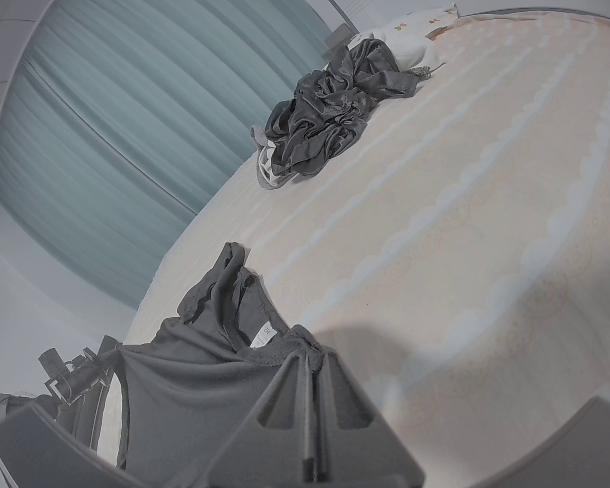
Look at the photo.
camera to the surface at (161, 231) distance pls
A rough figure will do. 159 cm
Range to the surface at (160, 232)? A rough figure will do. 160 cm
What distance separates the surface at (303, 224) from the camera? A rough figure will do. 25 cm
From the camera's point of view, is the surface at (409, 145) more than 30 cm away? nope
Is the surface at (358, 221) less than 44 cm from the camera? yep
